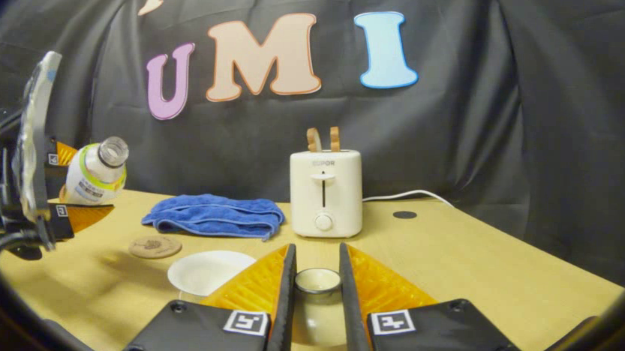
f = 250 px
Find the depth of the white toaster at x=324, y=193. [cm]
about 44.2 cm
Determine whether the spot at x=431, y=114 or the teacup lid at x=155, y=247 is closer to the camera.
the teacup lid at x=155, y=247
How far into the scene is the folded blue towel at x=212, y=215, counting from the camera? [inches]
about 19.4 in
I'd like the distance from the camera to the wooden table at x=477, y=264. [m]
about 0.282 m
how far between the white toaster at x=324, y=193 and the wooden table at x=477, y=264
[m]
about 0.303 m
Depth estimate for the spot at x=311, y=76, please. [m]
about 0.761 m
